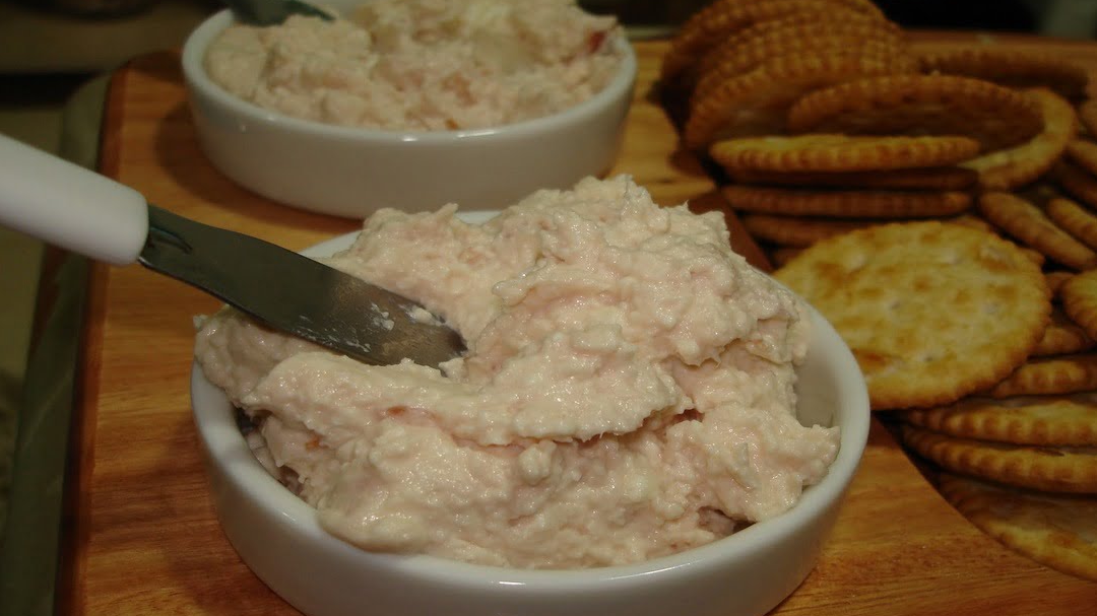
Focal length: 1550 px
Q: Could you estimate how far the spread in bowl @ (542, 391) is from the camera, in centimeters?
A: It's roughly 23.1 centimeters from the lens.
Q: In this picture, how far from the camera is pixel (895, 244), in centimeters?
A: I'd estimate 34.3 centimeters.
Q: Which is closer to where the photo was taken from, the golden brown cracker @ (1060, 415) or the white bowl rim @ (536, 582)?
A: The white bowl rim, I think.
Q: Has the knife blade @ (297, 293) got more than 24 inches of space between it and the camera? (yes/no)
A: no
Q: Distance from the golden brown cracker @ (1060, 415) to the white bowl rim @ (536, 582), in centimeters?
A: Best guess: 12.4 centimeters.
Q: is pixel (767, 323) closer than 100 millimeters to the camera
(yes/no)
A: no
